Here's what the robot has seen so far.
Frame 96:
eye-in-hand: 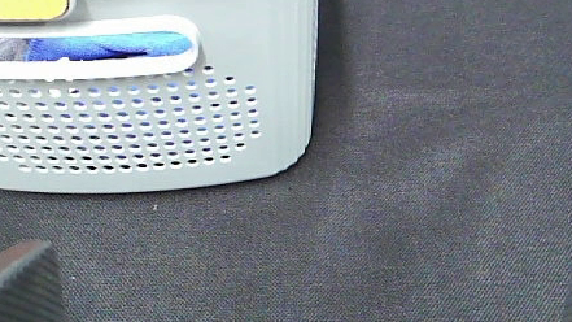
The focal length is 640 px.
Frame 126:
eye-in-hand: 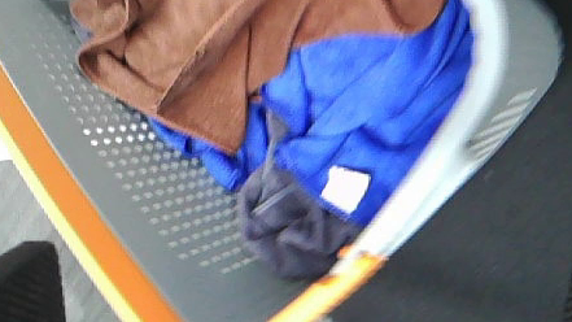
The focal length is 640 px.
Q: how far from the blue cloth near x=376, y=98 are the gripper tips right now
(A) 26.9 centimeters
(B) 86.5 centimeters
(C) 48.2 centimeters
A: (A)
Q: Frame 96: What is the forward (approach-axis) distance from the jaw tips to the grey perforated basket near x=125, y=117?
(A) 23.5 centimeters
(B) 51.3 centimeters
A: (A)
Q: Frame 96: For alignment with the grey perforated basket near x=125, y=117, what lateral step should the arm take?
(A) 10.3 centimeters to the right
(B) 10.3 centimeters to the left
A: (B)
